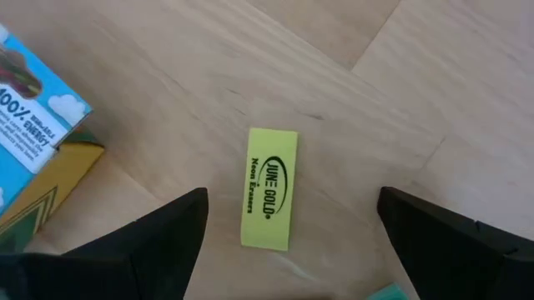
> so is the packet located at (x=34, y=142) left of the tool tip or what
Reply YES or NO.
YES.
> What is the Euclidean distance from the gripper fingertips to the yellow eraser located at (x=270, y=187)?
About 1.0 centimeters straight-line.
